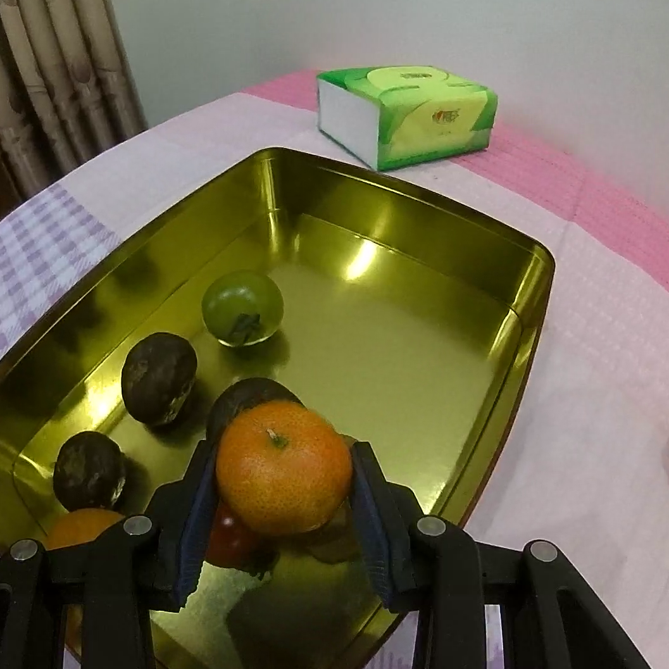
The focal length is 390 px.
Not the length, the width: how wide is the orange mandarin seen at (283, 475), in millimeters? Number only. 39
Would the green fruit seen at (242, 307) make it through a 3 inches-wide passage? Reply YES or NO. YES.
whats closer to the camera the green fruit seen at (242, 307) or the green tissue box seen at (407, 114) green fruit
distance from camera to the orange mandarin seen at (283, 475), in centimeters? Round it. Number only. 10
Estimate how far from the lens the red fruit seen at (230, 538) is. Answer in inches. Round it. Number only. 5
